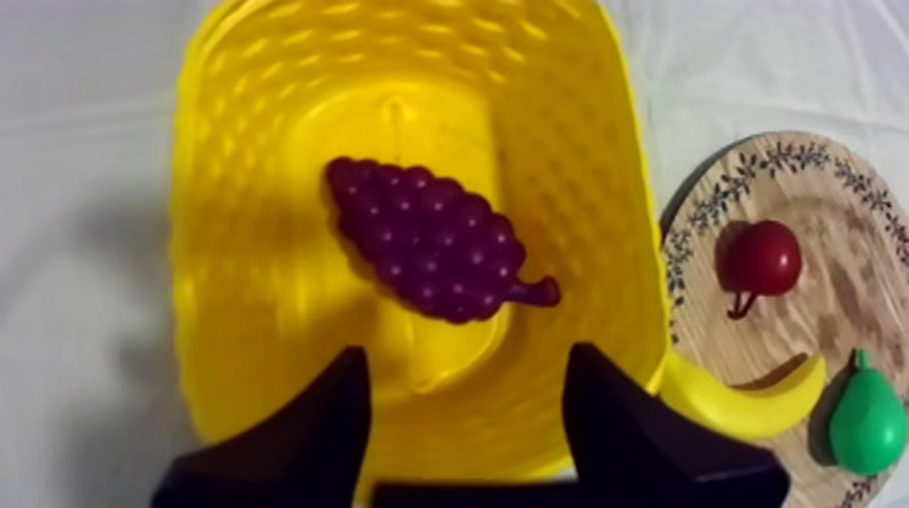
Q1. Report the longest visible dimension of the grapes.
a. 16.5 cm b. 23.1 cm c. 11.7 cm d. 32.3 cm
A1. c

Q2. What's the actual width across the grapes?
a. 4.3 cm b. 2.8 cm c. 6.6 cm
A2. c

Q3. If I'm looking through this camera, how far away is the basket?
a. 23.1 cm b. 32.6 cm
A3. a

